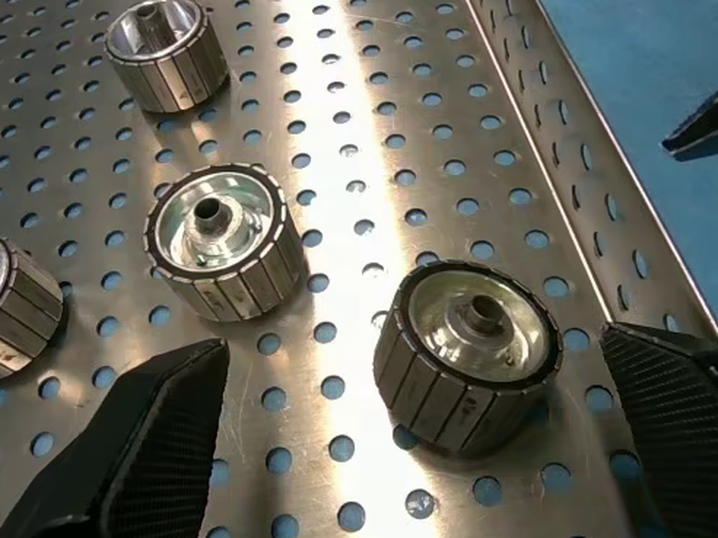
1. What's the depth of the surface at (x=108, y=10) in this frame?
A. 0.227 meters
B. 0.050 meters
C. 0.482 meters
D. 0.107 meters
A.
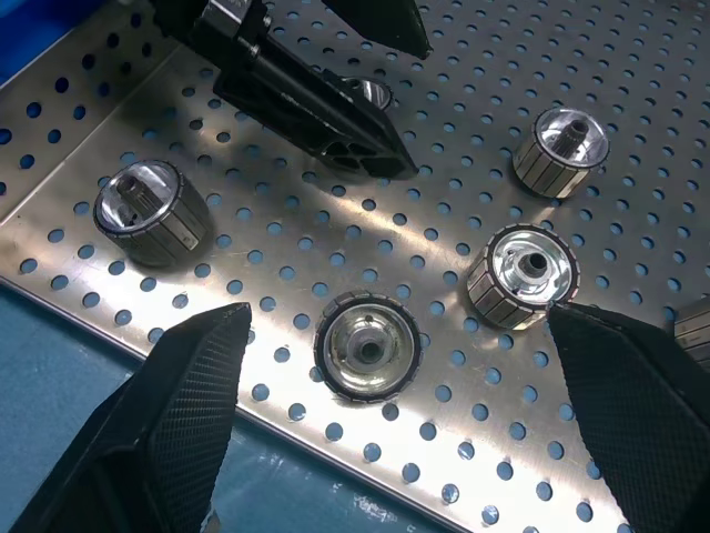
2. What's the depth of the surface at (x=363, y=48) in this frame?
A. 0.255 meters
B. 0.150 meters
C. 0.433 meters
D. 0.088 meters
A.
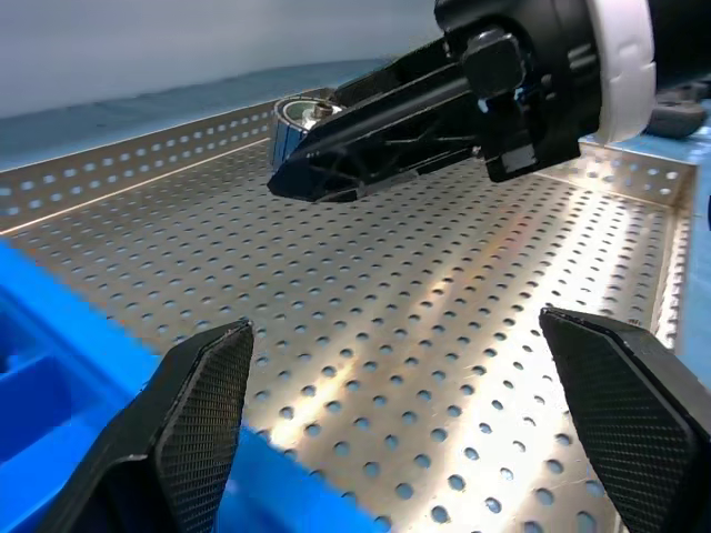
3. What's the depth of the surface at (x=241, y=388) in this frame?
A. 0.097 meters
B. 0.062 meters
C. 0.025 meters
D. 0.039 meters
A.
